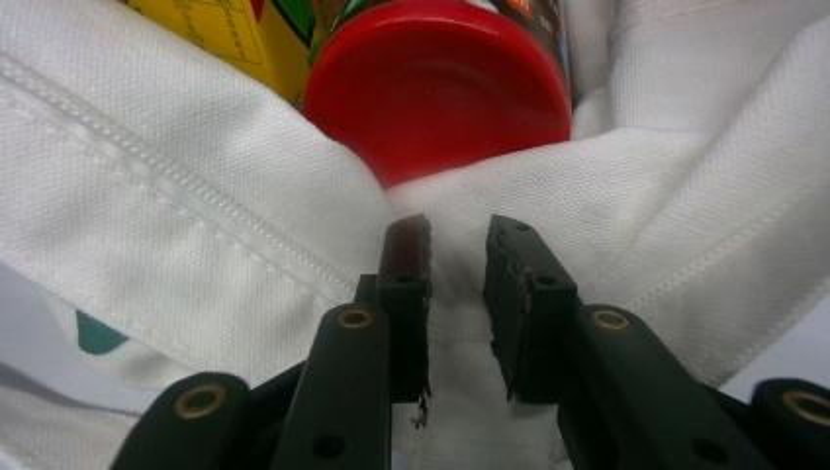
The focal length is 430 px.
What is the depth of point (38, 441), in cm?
9.8
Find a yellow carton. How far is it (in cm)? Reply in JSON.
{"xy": [255, 34], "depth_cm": 10.3}
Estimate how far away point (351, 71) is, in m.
0.096
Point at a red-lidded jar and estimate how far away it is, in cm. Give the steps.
Location: (437, 93)
Edges: (306, 94), (568, 94)
Size in the image = 568 - 306 = 262 px
Physical size ≈ 6.1 cm
Depth = focal length · physical size / size in the image = 430 · 6.1 / 262 = 10.0 cm
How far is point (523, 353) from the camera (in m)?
0.074
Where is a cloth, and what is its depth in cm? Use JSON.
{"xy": [194, 218], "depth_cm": 9.6}
